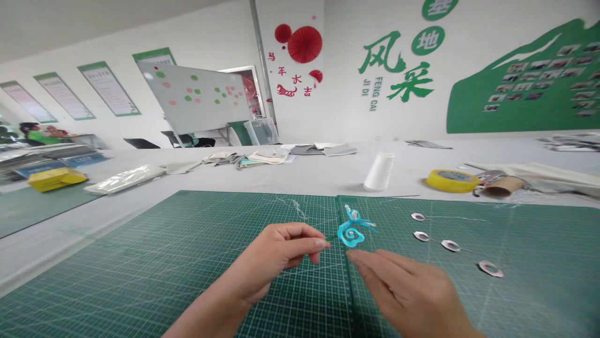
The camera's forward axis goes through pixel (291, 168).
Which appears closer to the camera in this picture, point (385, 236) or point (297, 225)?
point (297, 225)

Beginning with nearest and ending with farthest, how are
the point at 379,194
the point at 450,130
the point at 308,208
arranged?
the point at 308,208 → the point at 379,194 → the point at 450,130

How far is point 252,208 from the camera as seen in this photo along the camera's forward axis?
44.9 centimetres

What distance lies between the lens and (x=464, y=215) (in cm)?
36.6

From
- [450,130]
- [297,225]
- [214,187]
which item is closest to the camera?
[297,225]

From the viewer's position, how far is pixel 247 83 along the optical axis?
8.612ft

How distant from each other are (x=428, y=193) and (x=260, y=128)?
2465 millimetres

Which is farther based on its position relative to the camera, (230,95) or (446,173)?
(230,95)

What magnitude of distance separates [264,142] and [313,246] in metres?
2.58

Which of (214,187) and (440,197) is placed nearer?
(440,197)

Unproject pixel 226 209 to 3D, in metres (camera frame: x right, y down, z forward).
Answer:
(-0.206, 0.172, 0.457)

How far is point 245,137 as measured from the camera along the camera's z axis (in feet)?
8.29

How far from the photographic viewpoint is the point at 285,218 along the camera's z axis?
0.39 m

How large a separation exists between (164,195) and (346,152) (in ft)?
3.05

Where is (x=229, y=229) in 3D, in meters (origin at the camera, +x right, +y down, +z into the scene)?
(-0.163, 0.211, 0.376)

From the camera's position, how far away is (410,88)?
2.38 meters

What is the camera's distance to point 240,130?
8.086ft

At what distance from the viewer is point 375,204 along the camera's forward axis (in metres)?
0.42

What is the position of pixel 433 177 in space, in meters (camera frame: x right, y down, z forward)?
(0.500, 0.041, 0.513)

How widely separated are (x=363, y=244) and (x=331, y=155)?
63.4cm

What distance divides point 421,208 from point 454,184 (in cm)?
20.1

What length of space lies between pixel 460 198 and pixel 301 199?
0.47 metres

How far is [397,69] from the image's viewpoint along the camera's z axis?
217.8 centimetres
